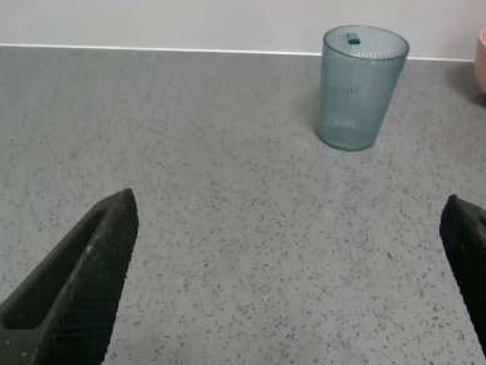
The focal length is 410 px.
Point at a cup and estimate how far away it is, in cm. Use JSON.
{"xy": [364, 87], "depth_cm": 39.2}
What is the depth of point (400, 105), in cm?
53.0
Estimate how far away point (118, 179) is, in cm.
41.1
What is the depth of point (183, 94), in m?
0.537
